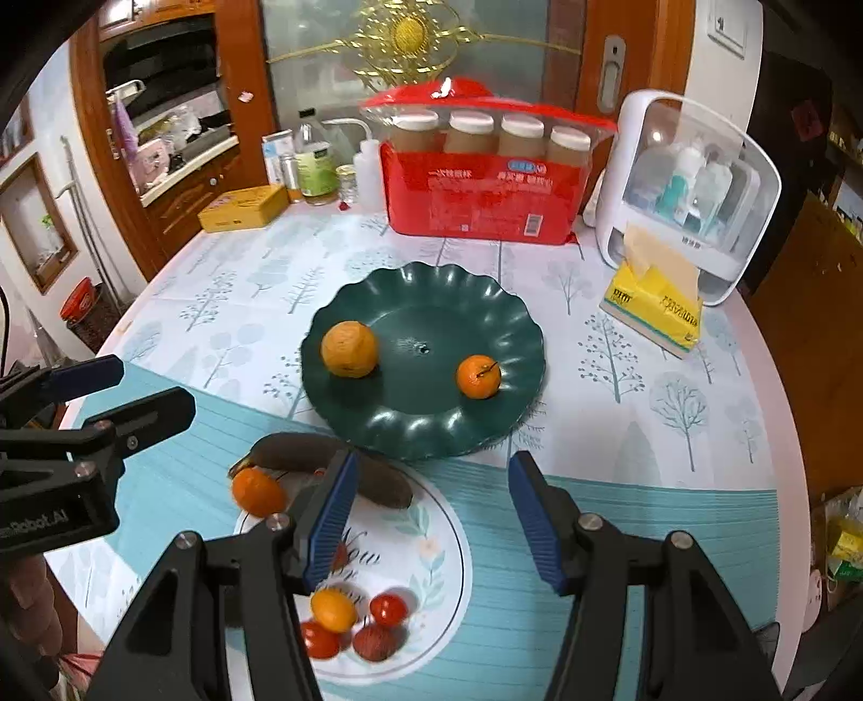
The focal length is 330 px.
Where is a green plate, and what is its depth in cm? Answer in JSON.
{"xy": [430, 317], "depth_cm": 36.2}
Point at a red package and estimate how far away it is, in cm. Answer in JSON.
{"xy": [459, 196], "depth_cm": 39.9}
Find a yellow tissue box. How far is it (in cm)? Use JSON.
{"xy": [645, 302], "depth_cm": 33.0}
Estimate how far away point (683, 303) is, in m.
0.315
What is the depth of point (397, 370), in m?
0.322
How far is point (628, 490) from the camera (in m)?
0.251
